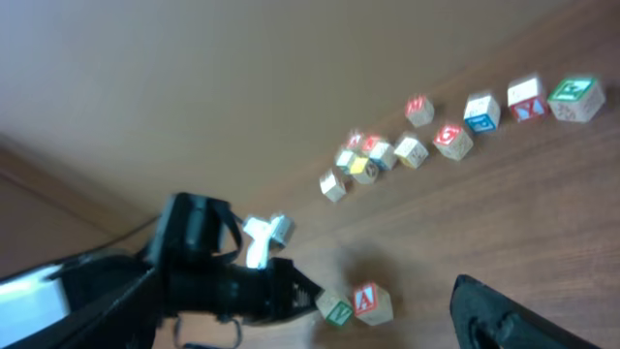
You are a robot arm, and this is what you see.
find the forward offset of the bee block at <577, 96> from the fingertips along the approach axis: ~231 millimeters
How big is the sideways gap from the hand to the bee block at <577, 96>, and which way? 257 millimeters to the right
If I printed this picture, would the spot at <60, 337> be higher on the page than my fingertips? no
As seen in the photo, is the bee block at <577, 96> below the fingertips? no
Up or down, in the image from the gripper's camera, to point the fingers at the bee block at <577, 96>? up
